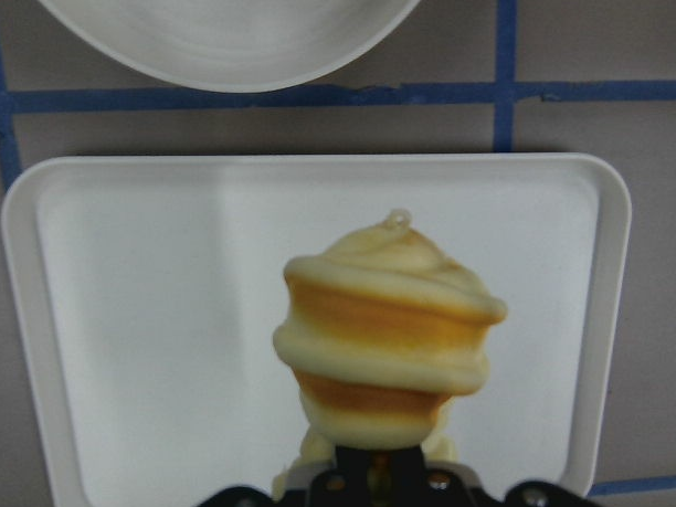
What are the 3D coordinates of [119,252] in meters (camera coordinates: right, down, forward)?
(-0.109, -0.001, 0.256)

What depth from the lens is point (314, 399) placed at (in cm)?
12.0

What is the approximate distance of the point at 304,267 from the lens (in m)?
0.121

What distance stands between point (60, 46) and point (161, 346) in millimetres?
152

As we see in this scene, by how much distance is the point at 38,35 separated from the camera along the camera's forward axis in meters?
0.229

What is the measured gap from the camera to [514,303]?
28.0cm

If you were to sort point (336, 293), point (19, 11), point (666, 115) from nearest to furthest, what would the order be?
1. point (336, 293)
2. point (19, 11)
3. point (666, 115)

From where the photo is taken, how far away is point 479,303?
119 millimetres

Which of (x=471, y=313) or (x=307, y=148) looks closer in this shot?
(x=471, y=313)

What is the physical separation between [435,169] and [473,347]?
0.504ft

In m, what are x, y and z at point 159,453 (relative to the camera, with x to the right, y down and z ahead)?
(-0.100, 0.112, 0.287)

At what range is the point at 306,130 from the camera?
25.0cm

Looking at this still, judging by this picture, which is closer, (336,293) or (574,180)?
(336,293)

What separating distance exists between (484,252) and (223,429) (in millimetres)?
173

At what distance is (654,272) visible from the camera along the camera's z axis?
28.4 centimetres

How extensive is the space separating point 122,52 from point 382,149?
123 mm

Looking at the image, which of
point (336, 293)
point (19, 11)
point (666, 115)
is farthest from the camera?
point (666, 115)

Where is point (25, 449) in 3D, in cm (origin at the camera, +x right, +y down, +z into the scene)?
(-17.4, 10.9, 28.3)

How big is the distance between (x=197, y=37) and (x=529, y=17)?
0.509 feet

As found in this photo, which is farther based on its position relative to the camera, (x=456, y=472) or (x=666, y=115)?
(x=666, y=115)

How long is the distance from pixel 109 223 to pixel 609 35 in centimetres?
26.0

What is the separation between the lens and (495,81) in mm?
250

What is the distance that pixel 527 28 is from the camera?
24.5 centimetres
